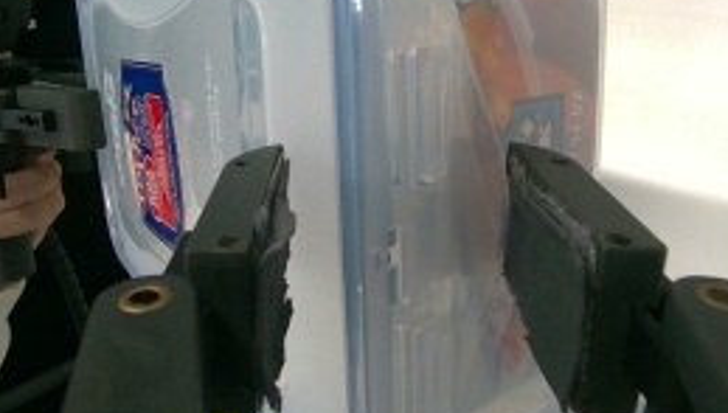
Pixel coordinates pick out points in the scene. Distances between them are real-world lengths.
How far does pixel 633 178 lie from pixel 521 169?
0.33 m

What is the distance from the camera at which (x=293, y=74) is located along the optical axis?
0.313 ft

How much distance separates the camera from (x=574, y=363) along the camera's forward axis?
0.257 feet

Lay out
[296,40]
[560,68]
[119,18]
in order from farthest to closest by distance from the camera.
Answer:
[119,18] → [560,68] → [296,40]

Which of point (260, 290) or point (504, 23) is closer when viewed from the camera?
point (260, 290)

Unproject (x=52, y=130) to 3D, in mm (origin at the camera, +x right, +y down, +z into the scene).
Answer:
(-122, -30, 233)

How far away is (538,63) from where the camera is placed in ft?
0.37

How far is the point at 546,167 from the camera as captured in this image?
9.3cm

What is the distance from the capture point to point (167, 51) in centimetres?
17.7

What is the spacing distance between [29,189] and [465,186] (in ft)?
0.88

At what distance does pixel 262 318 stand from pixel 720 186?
35.4cm

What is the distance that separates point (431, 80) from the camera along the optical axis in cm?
8.6

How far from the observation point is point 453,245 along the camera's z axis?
9.7 cm

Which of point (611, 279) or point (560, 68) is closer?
point (611, 279)

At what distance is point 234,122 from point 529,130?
6.4 cm

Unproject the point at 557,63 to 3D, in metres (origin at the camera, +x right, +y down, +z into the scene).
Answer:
(0.037, -0.028, 0.117)

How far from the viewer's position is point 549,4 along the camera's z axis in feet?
0.36

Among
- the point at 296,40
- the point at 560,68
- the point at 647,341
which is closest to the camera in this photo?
the point at 647,341

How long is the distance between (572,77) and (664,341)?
67 mm

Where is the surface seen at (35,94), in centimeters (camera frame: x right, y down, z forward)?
(-12.8, -4.4, 23.1)

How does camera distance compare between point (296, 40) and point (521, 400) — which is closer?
point (296, 40)

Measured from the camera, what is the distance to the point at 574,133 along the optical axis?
0.13 meters
